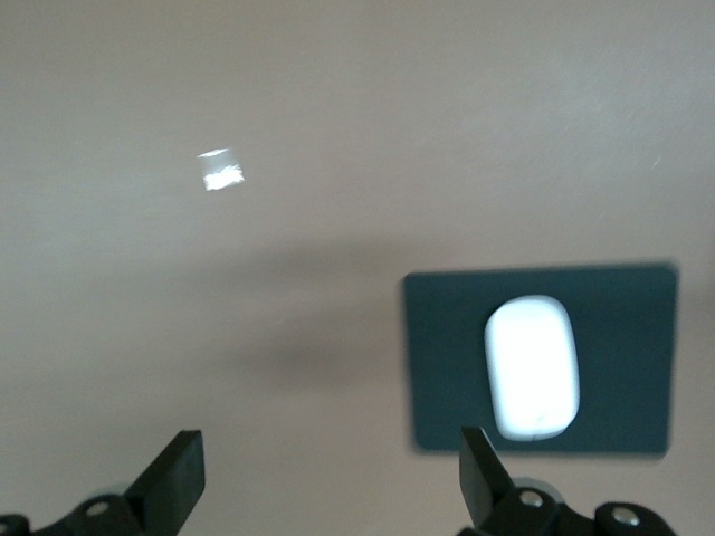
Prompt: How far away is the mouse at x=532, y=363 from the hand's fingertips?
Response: roughly 21.8 cm

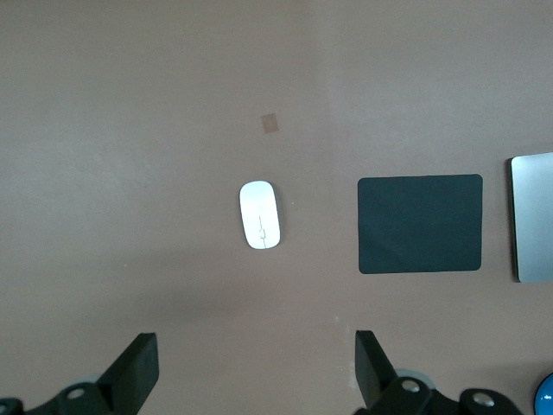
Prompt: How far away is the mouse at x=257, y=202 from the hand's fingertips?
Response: roughly 39.6 cm

